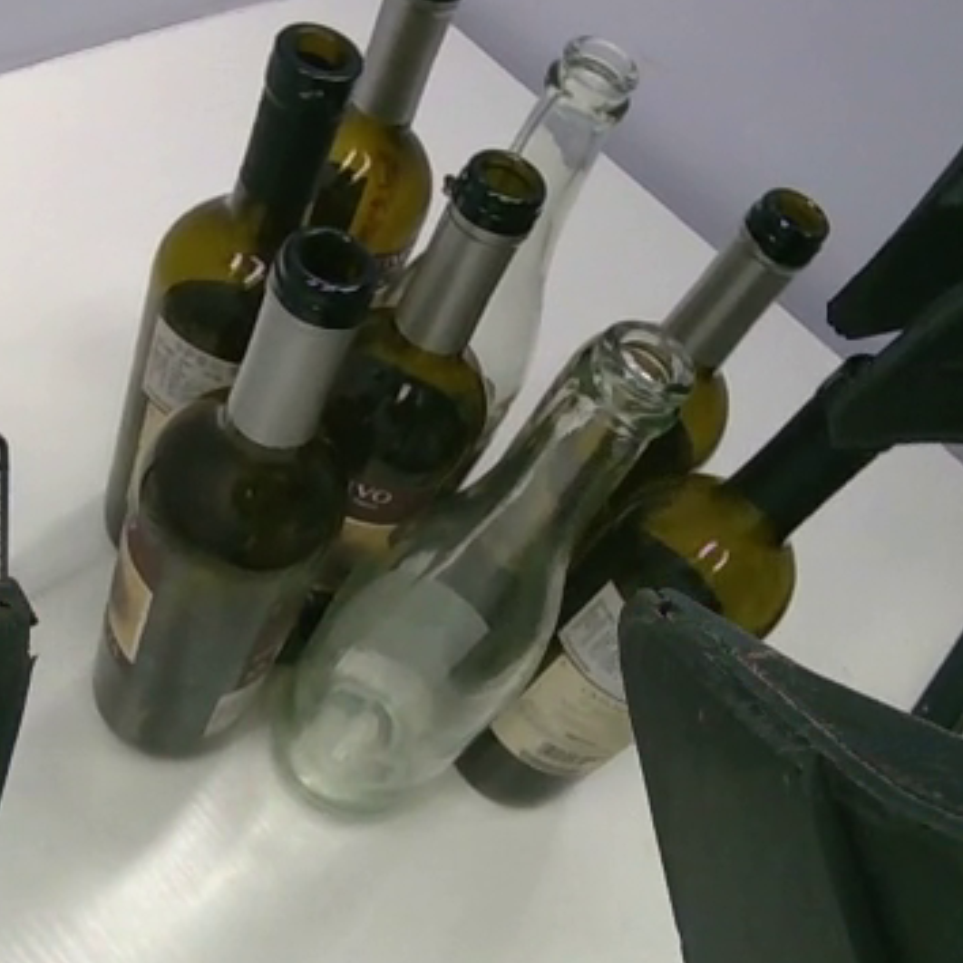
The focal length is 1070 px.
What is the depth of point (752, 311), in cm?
39.6
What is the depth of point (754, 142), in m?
0.827
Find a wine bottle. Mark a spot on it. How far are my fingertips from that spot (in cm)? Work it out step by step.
Where the fingertips would meet: pixel (328, 618), depth ≈ 14.9 cm
Wine bottle: pixel (431, 640), depth ≈ 38.8 cm
Ahead = object depth - fingertip depth = 38.8 - 14.9 = 23.9 cm
Right of the fingertips ≈ 2.7 cm
Down from the fingertips ≈ 3.8 cm
Straight-line distance = sqrt(ahead^2 + right^2 + down^2) = sqrt(23.9^2 + 2.7^2 + 3.8^2) = 24.4 cm
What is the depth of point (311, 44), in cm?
34.6
